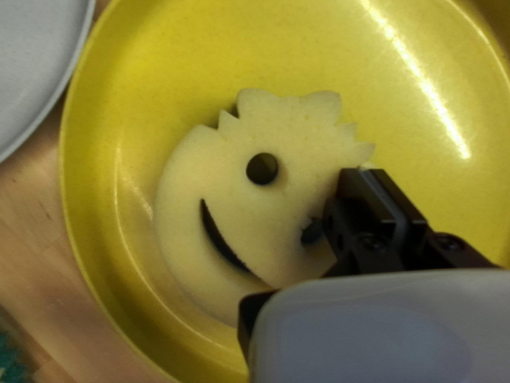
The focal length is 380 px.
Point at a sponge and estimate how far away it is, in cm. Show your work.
Pixel: (271, 220)
Edge pixels: (170, 271), (355, 124)
Apparent size = √((355 − 170)² + (271 − 124)²) = 236 px
True size ≈ 9.8 cm
Depth = focal length × true size / apparent size = 380 × 9.8 / 236 = 15.8 cm
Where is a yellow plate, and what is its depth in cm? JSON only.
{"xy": [118, 85], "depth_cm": 18.4}
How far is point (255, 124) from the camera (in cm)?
15.5
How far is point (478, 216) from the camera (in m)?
0.200
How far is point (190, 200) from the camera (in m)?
0.161
